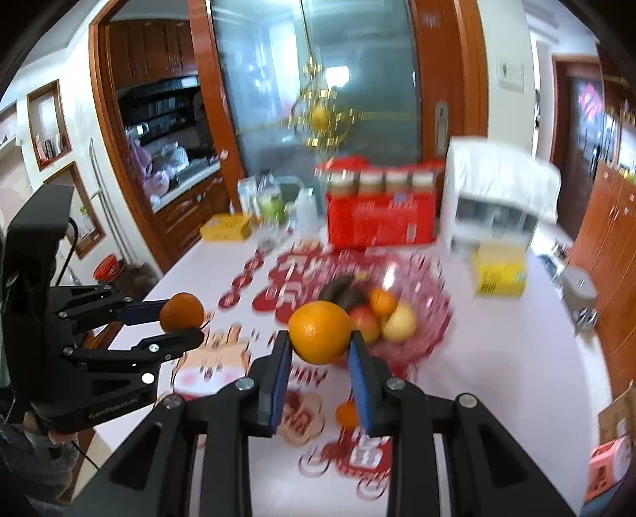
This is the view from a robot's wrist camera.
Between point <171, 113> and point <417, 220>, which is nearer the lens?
point <417, 220>

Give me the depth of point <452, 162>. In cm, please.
42.2 cm

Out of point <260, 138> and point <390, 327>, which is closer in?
point <390, 327>

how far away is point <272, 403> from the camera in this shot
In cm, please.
7.3 cm

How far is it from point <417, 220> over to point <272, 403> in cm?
58.2 cm

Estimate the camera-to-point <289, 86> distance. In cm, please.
55.4 cm

